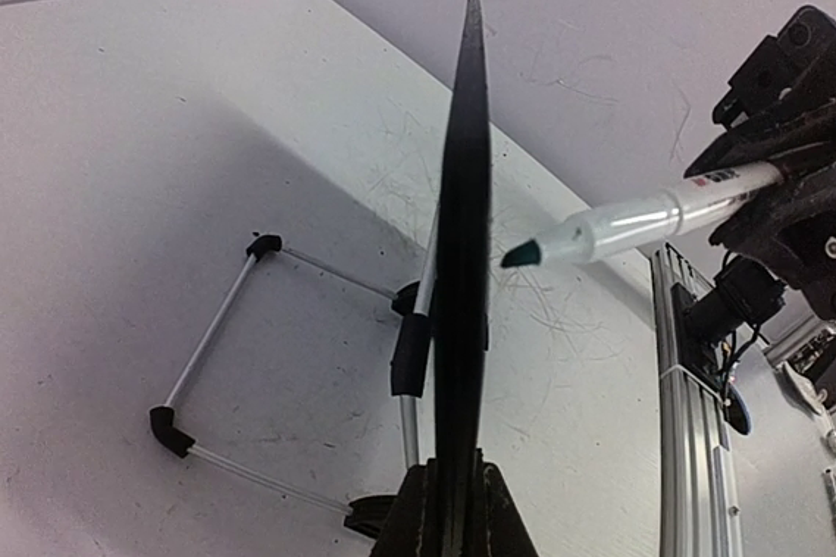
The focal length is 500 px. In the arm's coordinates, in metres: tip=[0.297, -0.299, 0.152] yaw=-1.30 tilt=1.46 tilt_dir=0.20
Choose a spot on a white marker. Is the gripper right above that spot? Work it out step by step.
White marker: at (707, 199)
Spot straight below the gripper: below the picture
Offset right in the picture ≈ 0.013 m
Offset up in the picture ≈ 0.027 m
Picture right, in the arm's axes = (cos(yaw), sin(yaw)) = (cos(-1.30), sin(-1.30)) = (0.267, -0.964)
Picture up, in the arm's axes = (-sin(yaw), cos(yaw)) = (0.964, 0.267)
Move = offset right · picture right + offset up · picture up = 0.013 · (0.267, -0.964) + 0.027 · (0.964, 0.267) = (0.029, -0.005) m
Goal = tip + move = (0.297, -0.299) + (0.029, -0.005) = (0.326, -0.304) m
Distance to move = √(0.029² + (-0.005)²) = 0.029 m
Lined up (within 0.02 m)? 0.029 ≥ 0.02, so no
